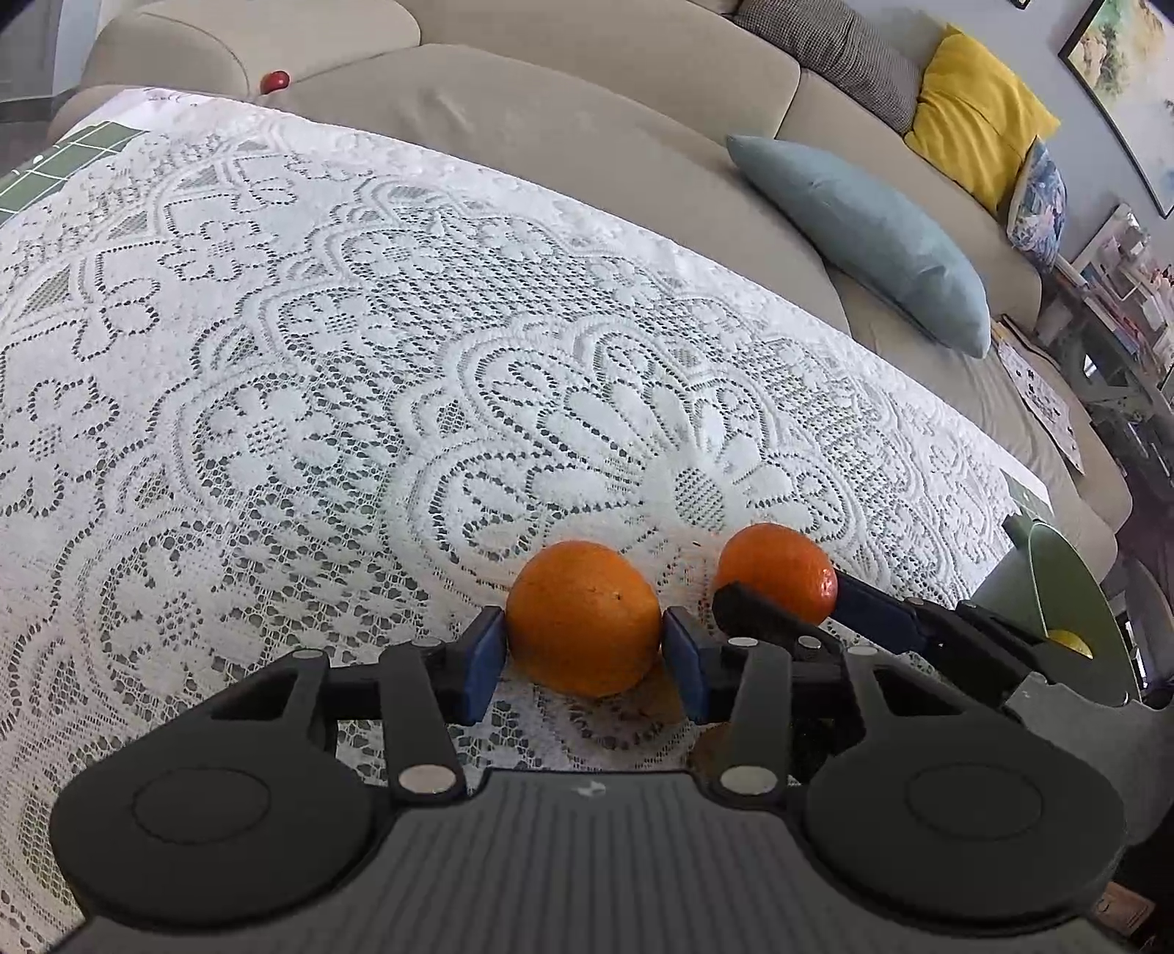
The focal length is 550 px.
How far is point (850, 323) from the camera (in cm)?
60.5
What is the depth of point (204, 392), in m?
0.168
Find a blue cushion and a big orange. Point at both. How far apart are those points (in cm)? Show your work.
Blue cushion: pixel (858, 220), depth ≈ 58.7 cm
Big orange: pixel (580, 610), depth ≈ 13.7 cm
Difference in the image plane ≈ 51.7 cm
Depth difference = 58.7 - 13.7 = 45.0 cm
Distance = √(difference in the image plane² + depth difference²) = √(51.7² + 45.0²) = 68.5 cm
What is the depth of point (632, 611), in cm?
14.0
